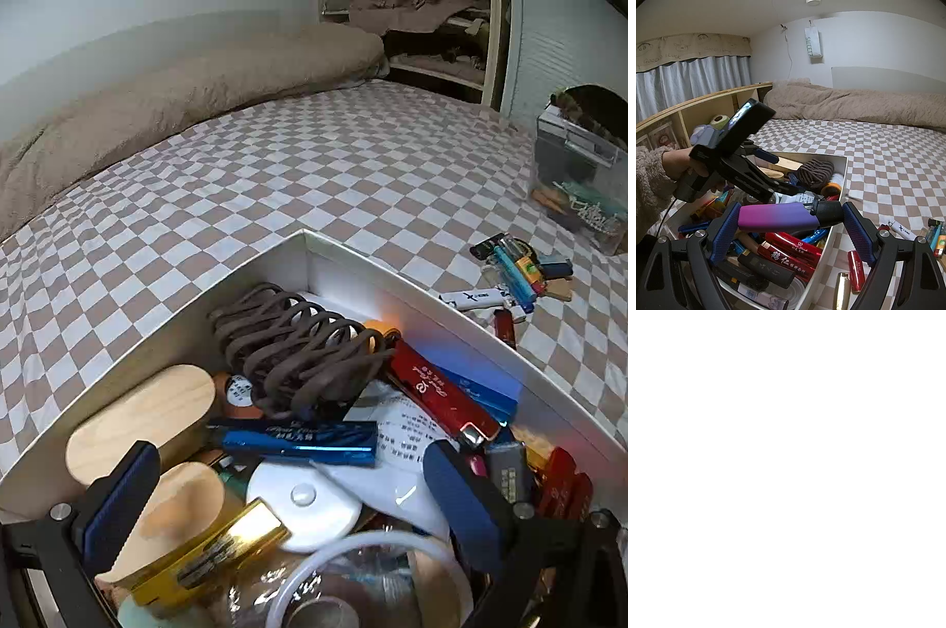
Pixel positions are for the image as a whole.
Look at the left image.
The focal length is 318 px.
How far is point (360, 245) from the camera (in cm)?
34.4
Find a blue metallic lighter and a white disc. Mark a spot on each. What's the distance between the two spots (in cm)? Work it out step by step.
Blue metallic lighter: at (297, 443), depth: about 13.2 cm
White disc: at (303, 499), depth: about 12.4 cm
Gap in the image plane: about 2.4 cm
Depth gap = 13.2 - 12.4 = 0.8 cm
Straight-line distance = sqrt(gap in the image plane^2 + depth gap^2) = sqrt(2.4^2 + 0.8^2) = 2.5 cm
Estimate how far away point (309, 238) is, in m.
0.185
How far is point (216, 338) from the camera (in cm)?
15.8
